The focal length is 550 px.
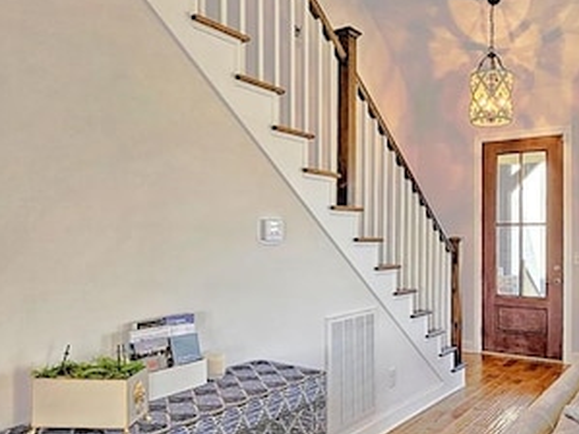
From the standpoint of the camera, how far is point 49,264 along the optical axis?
1.94 metres

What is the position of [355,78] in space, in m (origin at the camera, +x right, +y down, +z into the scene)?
(0.41, -0.83, 3.32)

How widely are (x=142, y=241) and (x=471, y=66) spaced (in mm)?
4303

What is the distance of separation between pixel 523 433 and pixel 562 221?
13.6 ft

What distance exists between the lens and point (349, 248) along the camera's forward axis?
10.4 ft

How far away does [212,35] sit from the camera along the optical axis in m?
2.39

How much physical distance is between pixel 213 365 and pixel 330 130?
1.63 meters

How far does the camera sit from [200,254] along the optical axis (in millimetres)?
2402

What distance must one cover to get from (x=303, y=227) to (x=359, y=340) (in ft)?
2.82

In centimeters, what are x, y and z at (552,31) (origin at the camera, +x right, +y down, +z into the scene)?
(237, -165, 472)

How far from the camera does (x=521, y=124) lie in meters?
5.30

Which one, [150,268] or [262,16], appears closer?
[150,268]

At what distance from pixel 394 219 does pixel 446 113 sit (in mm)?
2547

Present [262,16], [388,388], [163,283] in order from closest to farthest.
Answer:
[163,283] → [262,16] → [388,388]

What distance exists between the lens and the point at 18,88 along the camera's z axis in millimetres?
1878

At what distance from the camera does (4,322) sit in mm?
1837

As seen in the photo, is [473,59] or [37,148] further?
[473,59]

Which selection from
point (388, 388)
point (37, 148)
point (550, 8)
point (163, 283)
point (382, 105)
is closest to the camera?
point (37, 148)

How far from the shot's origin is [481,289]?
18.4 feet

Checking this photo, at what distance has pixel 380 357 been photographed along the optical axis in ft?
11.4

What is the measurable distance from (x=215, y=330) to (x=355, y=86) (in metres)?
1.69

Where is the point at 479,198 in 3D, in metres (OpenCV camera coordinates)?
(2.01, -0.19, 5.61)

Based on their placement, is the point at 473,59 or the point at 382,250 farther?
the point at 473,59
